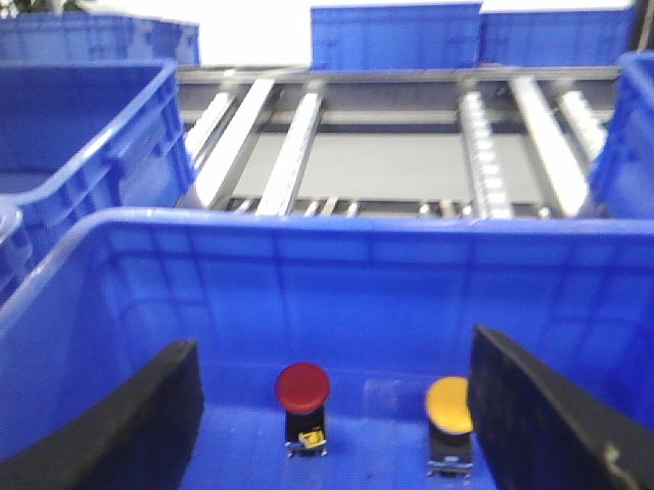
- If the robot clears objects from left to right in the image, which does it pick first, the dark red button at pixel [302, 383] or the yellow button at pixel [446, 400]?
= the dark red button
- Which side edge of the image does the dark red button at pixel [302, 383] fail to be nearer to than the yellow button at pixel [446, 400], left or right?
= right
